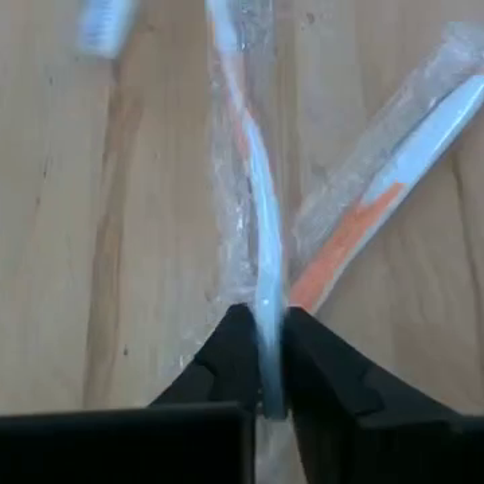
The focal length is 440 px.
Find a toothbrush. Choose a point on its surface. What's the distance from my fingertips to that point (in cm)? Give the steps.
Where the fingertips would meet: at (269, 322), depth ≈ 11.0 cm
Toothbrush: at (442, 125), depth ≈ 13.9 cm
Forward = object depth − fingertip depth = 13.9 − 11.0 = 2.9 cm
Right of the fingertips ≈ 5.9 cm
Down from the fingertips ≈ -5.8 cm
Distance = √(forward² + right² + down²) = √(2.9² + 5.9² + (-5.8)²) = 8.8 cm
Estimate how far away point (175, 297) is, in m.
0.138
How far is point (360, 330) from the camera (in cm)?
12.6
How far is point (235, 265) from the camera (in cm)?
13.6
